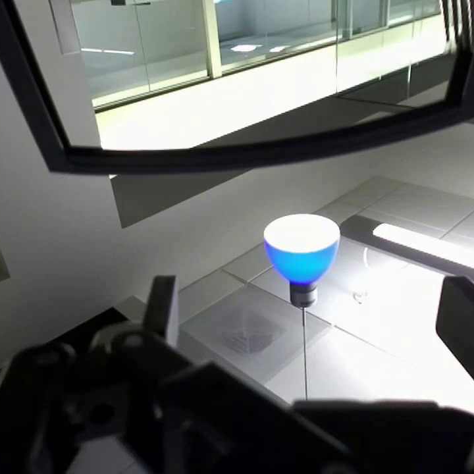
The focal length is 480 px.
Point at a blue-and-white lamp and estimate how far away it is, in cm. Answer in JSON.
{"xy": [303, 234], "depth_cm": 133.9}
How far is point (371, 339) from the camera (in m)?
2.184
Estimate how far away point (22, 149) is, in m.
1.927
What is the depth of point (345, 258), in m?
2.719
